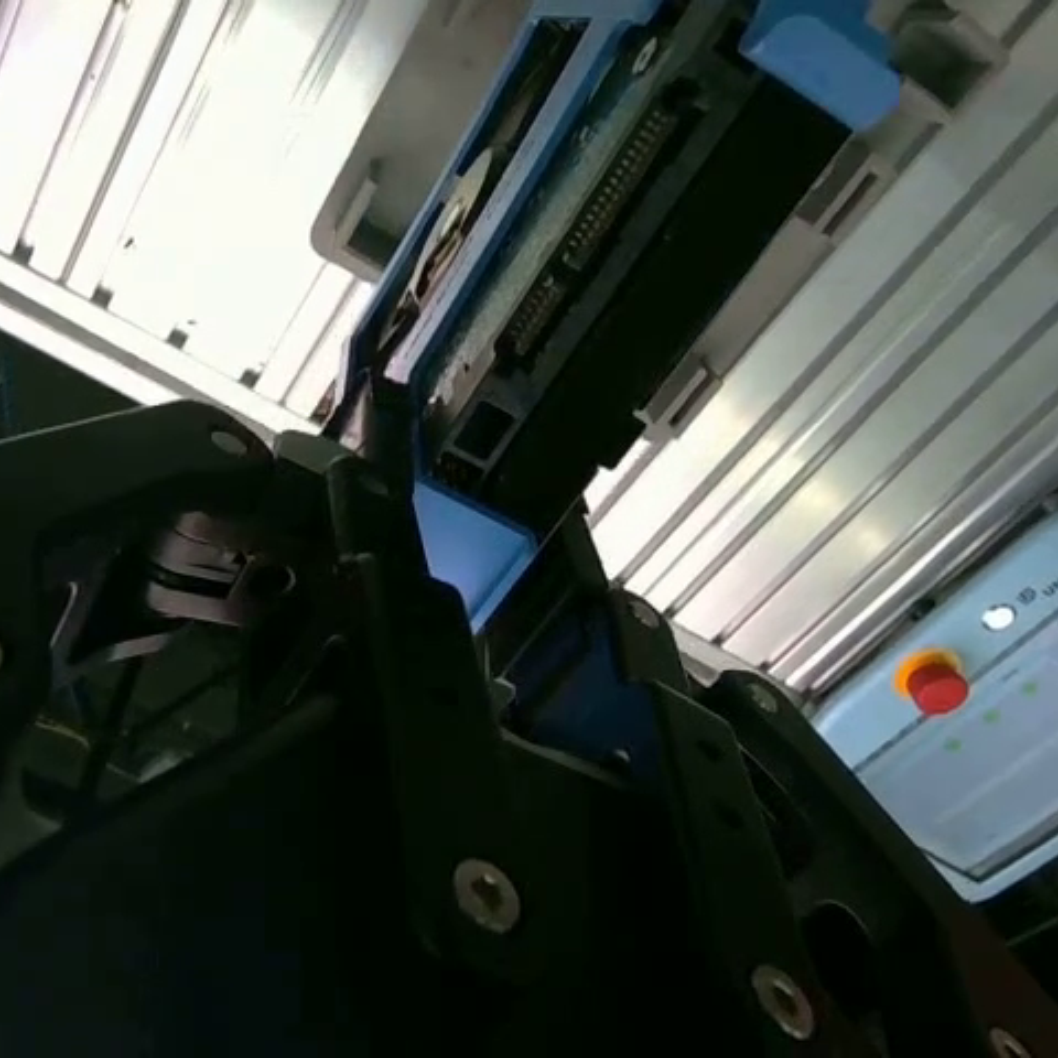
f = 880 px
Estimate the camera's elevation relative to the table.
roughly 41.6 centimetres
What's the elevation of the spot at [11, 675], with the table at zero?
roughly 36.5 centimetres
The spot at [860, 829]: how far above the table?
roughly 34.9 centimetres
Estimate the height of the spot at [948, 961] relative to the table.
roughly 36.6 centimetres
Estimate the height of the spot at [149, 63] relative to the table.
roughly 0.0 centimetres
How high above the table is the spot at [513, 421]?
roughly 30.8 centimetres
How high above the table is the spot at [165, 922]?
roughly 37.9 centimetres
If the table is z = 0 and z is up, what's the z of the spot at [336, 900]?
roughly 37.4 centimetres
